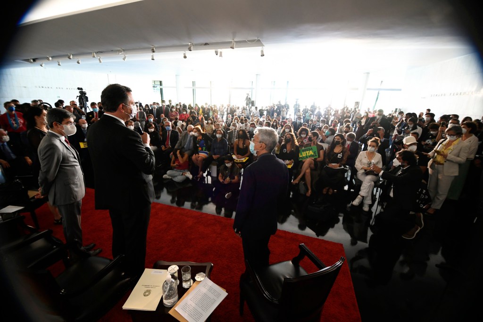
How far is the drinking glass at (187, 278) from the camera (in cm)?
144.0
